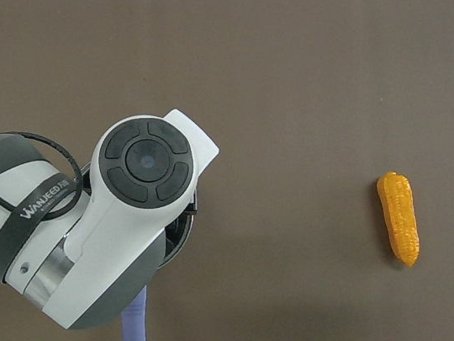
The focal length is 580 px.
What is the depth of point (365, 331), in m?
0.857
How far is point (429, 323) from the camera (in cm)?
85.6
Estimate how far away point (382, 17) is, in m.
0.925
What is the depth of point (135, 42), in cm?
91.8
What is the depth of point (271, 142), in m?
0.893
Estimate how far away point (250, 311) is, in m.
0.857
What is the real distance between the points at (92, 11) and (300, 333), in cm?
59.3
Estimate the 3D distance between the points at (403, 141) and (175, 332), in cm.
45.6
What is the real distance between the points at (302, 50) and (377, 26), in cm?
12.8
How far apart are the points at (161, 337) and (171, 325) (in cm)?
2.3
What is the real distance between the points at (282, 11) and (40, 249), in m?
0.666
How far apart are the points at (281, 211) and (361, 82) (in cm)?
24.0
